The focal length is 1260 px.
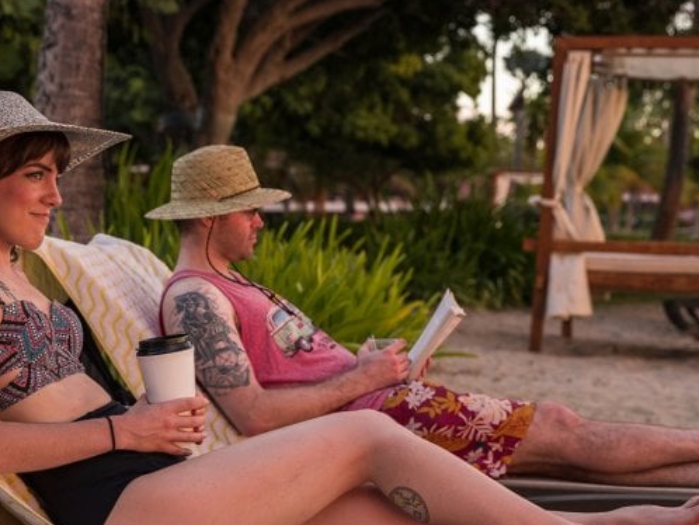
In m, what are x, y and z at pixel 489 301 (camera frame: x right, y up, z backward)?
(1.59, -0.44, -14.30)

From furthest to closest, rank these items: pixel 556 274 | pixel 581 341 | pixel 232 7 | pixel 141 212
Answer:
1. pixel 232 7
2. pixel 581 341
3. pixel 556 274
4. pixel 141 212

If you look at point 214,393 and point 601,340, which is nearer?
point 214,393

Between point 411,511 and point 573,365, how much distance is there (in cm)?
745

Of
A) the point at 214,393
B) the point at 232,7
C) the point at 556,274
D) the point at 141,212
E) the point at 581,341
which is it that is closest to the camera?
the point at 214,393

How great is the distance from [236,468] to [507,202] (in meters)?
14.0

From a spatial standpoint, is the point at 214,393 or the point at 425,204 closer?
the point at 214,393

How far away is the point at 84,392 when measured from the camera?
253 cm

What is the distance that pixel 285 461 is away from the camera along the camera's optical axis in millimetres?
2342

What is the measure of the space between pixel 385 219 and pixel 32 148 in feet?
39.7

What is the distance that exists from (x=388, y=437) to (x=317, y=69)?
17044 millimetres

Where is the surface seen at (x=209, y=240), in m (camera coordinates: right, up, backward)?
(-0.37, 0.06, -3.35)

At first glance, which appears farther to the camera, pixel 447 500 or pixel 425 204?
pixel 425 204

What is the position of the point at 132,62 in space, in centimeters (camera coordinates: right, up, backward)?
(-380, 351, -2223)

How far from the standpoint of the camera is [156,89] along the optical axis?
86.3 ft

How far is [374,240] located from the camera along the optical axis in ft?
44.9

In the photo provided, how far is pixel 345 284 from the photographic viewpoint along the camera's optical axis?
7.07 m

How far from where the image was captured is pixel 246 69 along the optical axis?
47.0 ft

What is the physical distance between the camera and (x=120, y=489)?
2329 millimetres

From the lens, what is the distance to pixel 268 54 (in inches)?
602

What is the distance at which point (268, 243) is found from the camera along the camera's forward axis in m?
7.41

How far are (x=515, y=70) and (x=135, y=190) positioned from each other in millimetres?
14349

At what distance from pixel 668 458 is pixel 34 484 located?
1.75 meters
